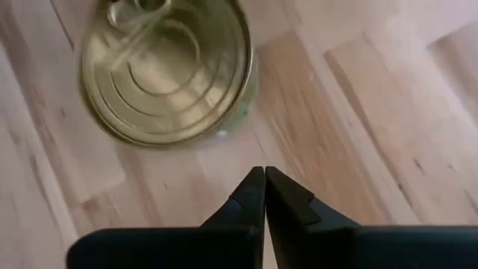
the gold tin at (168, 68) relative offset (hand frame) ... 0.052 m left; 0.043 m up; 0.041 m forward
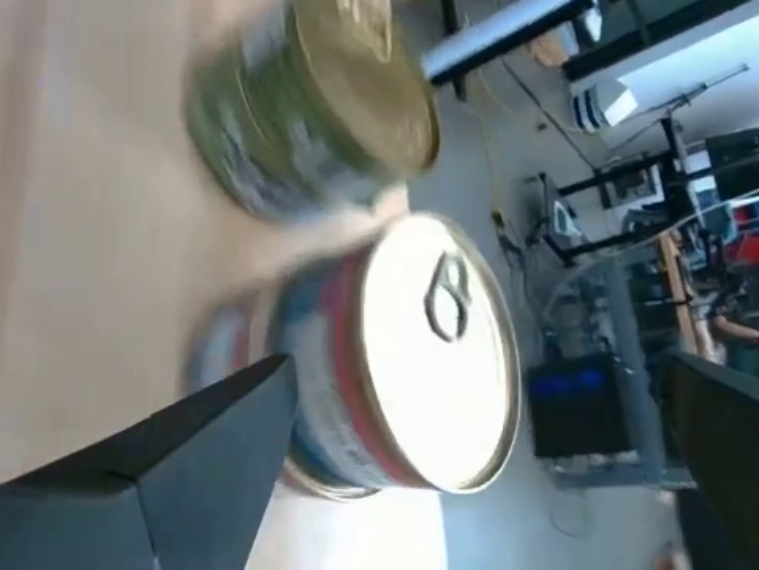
the green-labelled tin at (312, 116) relative offset (hand frame) ... 0.054 m left; 0.048 m up; 0.091 m forward
